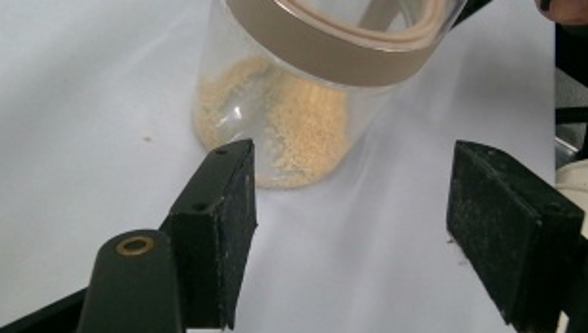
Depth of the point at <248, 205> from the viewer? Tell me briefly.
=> It's about 98 mm away.
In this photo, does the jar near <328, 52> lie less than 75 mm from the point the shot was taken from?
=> No.
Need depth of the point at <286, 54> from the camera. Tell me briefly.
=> 137 mm from the camera.
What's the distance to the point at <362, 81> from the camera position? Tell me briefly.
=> It's 141 mm away.
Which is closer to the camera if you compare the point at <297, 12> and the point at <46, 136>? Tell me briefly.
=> I'd say the point at <297, 12>.
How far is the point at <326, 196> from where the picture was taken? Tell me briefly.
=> It's 202 mm away.
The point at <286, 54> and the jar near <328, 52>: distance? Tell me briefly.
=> Approximately 14 mm.
